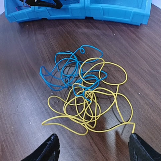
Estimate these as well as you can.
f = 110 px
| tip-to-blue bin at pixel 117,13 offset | Right: 6 cm, up: 14 cm and forward: 21 cm. |
